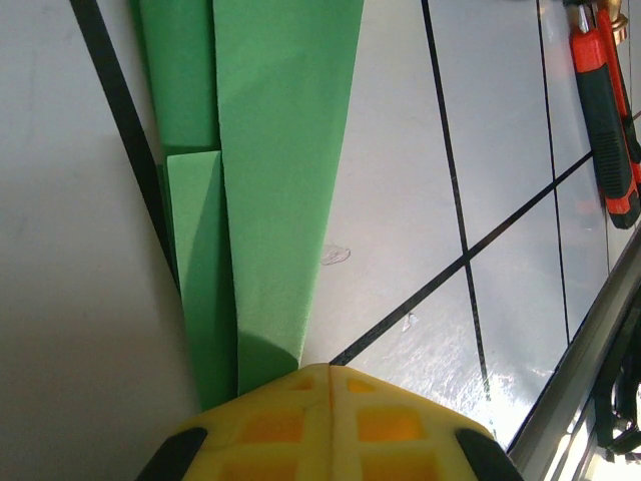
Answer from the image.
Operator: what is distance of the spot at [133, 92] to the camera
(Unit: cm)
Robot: About 6.7 centimetres.
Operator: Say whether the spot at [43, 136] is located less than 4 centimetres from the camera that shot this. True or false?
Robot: false
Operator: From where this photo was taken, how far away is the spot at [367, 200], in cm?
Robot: 10.8 centimetres, roughly.
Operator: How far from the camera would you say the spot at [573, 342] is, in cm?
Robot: Somewhere near 24.0 centimetres.
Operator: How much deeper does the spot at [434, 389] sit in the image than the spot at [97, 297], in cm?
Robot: The spot at [434, 389] is farther by 7.0 centimetres.
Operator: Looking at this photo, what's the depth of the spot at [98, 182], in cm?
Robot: Approximately 6.4 centimetres.
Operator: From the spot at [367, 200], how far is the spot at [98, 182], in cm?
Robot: approx 6.6 centimetres
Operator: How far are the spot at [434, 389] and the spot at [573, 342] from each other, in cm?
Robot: I'd say 15.8 centimetres.
